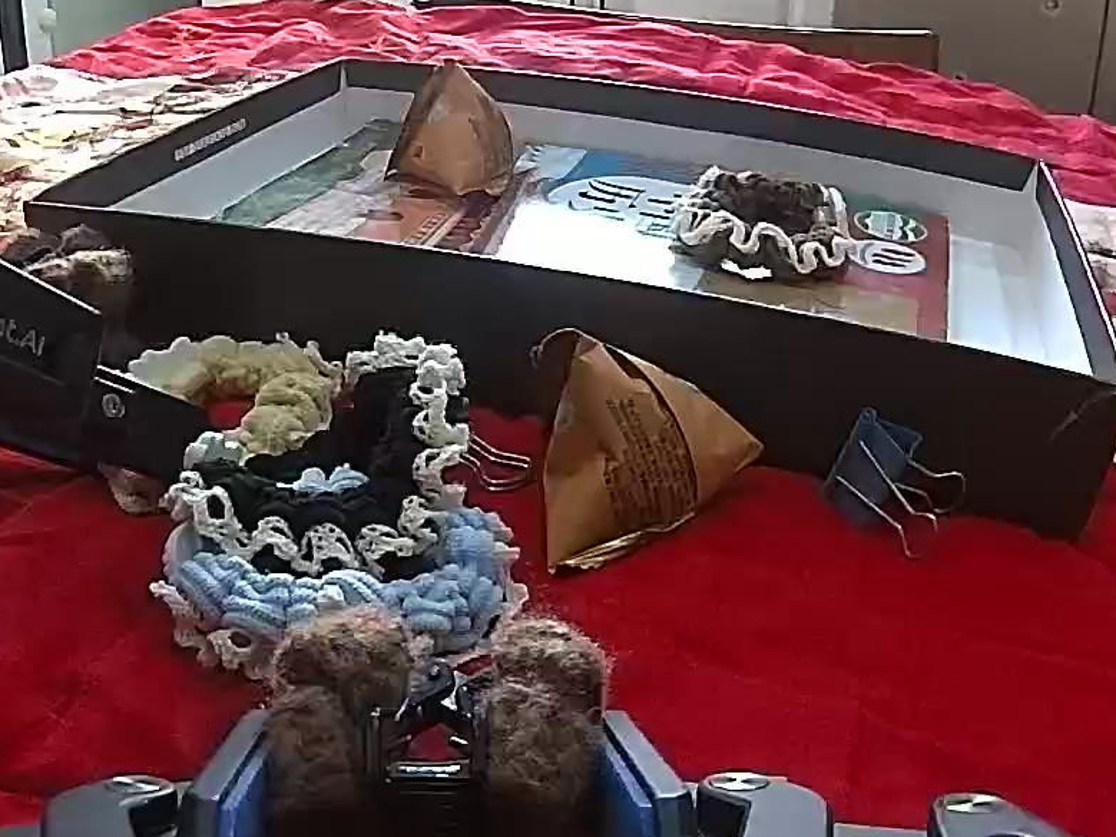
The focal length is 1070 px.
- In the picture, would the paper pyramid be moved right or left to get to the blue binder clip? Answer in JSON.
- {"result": "right"}
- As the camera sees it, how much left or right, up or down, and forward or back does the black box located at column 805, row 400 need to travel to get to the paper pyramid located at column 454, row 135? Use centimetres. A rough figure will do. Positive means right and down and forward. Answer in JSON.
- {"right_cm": -8, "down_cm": -11, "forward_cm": 15}
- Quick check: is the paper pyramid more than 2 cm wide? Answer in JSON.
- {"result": true}
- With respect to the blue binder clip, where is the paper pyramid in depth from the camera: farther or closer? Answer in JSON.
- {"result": "farther"}
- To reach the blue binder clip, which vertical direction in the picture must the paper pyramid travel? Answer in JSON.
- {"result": "down"}
